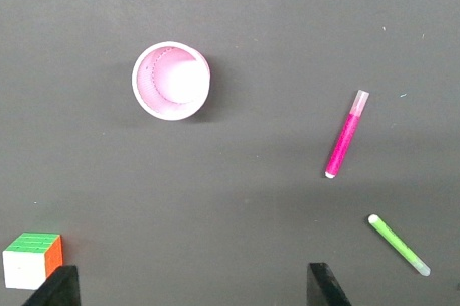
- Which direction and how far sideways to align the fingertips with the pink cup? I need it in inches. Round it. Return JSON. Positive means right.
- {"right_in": -2}
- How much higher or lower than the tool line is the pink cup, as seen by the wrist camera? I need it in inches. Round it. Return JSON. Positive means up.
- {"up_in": 4}
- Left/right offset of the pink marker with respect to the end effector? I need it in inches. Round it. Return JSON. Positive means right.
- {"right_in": 8}
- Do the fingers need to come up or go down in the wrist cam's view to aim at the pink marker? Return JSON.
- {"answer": "up"}
